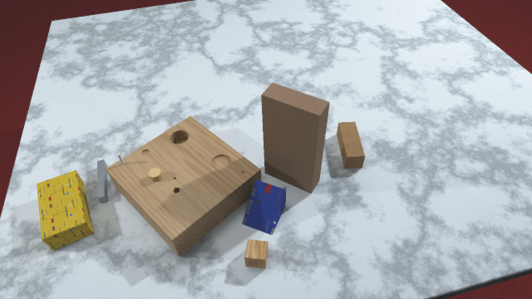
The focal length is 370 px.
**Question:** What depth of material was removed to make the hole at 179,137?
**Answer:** 31 millimetres.

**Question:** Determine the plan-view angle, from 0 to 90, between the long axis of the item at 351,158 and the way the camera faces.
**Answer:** 0 deg.

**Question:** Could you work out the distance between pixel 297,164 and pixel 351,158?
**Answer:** 128 millimetres.

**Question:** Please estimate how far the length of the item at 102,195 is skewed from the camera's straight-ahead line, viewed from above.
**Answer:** 15 deg.

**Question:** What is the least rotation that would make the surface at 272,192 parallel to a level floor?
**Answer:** 39 deg.

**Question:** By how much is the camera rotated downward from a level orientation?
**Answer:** 48 deg.

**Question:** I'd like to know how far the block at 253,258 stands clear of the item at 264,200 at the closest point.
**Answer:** 30 millimetres.

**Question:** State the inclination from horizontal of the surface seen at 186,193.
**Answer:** 0 deg.

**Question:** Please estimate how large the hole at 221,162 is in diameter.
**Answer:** 39 millimetres.

